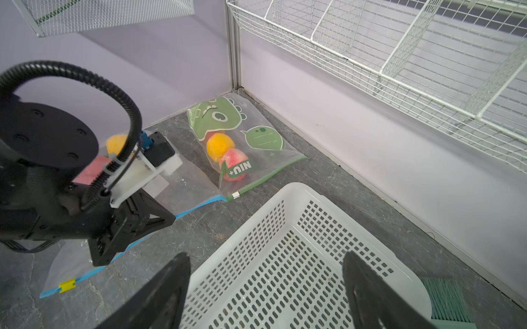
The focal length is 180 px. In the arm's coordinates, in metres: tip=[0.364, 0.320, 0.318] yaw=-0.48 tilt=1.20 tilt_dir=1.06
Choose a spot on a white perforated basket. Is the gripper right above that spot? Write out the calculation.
White perforated basket: at (268, 282)
Going straight down, the gripper lands at: (254, 315)
Gap right in the image ≈ 0.023 m
Gap up in the image ≈ 0.046 m
Image right, in the arm's axes = (cos(yaw), sin(yaw)) = (cos(-0.48), sin(-0.48)) = (0.887, -0.462)
Image up, in the arm's axes = (-sin(yaw), cos(yaw)) = (0.462, 0.887)
Move = gap right × image right + gap up × image up = 0.023 × (0.887, -0.462) + 0.046 × (0.462, 0.887) = (0.042, 0.030) m
Goal = tip + move = (0.364, 0.320) + (0.042, 0.030) = (0.406, 0.350) m
Distance to move = √(0.042² + 0.030²) = 0.052 m
Lined up (within 0.02 m)? 0.052 ≥ 0.02, so no
